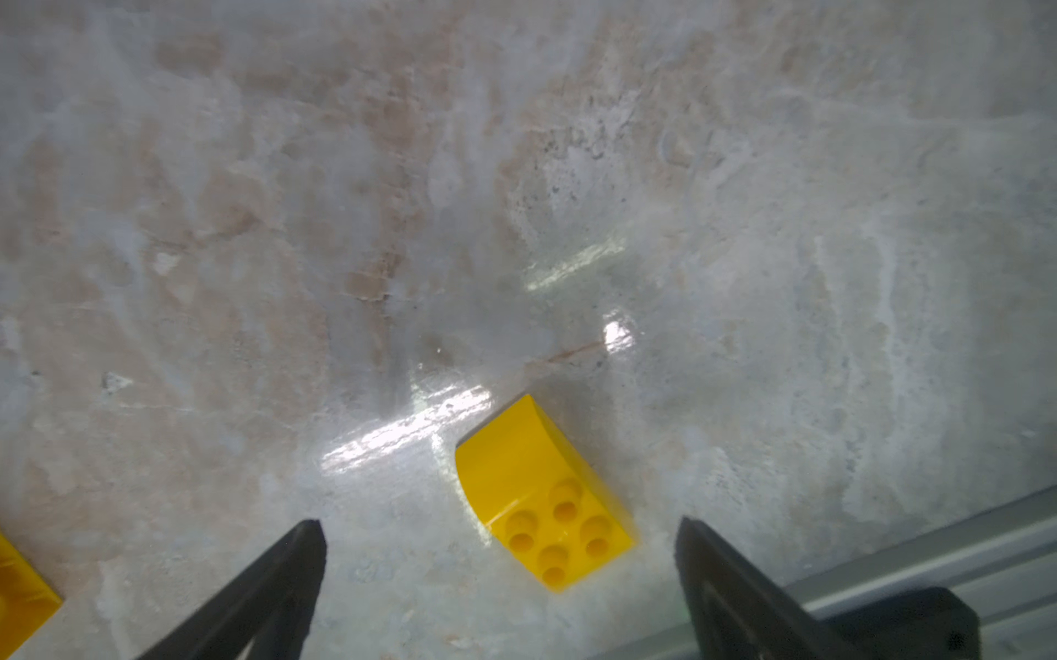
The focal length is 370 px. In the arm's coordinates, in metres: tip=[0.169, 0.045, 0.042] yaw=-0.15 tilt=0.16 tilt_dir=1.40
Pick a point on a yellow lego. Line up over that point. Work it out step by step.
Yellow lego: pixel (541, 500)
Where the gripper would land: (499, 501)
Offset right in the picture ≈ 0.012 m
Offset up in the picture ≈ 0.001 m
Picture right, in the arm's axes = (cos(yaw), sin(yaw)) = (cos(-0.15), sin(-0.15)) = (0.989, -0.149)
Picture up, in the arm's axes = (-sin(yaw), cos(yaw)) = (0.149, 0.989)
Move = offset right × picture right + offset up × picture up = 0.012 × (0.989, -0.149) + 0.001 × (0.149, 0.989) = (0.012, -0.001) m
Goal = tip + move = (0.169, 0.045) + (0.012, -0.001) = (0.181, 0.044) m
Length of the move = √(0.012² + (-0.001)²) = 0.012 m
Lined up to begin with (within 0.02 m)? 0.012 < 0.02, so yes
